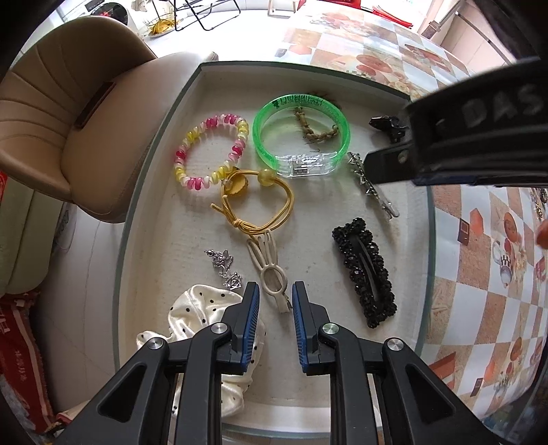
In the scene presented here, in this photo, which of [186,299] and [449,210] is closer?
[186,299]

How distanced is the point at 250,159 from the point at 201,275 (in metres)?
0.096

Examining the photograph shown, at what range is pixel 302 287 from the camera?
0.115 m

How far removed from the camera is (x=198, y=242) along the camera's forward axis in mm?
147

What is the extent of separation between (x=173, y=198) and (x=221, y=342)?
123 millimetres

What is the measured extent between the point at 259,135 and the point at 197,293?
0.124 meters

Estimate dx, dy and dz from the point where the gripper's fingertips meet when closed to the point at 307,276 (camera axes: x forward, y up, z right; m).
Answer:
(0.013, 0.006, 0.022)

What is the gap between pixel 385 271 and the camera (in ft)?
0.452

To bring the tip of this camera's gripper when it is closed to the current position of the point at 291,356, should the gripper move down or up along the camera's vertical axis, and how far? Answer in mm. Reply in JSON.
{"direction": "down", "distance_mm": 53}

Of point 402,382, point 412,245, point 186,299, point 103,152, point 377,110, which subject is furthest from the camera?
point 103,152

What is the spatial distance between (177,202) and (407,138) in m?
0.213

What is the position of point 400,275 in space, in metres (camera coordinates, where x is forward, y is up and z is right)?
(0.145, -0.033, 0.099)

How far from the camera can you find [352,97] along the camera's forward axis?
0.553ft

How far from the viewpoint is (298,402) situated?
0.127 m

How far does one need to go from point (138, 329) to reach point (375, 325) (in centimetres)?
18.0

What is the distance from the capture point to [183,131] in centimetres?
15.9

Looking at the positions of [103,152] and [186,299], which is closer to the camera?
[186,299]

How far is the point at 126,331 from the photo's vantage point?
0.370 ft

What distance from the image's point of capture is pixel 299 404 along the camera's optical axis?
127 millimetres

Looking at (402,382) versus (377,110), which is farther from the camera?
(377,110)

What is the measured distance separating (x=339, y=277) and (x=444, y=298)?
0.114 meters

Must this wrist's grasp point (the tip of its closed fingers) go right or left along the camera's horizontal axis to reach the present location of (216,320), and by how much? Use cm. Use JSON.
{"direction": "left", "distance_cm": 3.8}

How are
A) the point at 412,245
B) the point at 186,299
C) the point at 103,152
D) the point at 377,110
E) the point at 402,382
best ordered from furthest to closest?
1. the point at 103,152
2. the point at 377,110
3. the point at 412,245
4. the point at 186,299
5. the point at 402,382

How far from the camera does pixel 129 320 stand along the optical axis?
118mm

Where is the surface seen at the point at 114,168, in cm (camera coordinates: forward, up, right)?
(30.3, 12.6, -31.1)

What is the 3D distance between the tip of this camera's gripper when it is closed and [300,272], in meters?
0.023

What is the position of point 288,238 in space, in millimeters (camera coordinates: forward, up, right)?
(148, -3, 8)
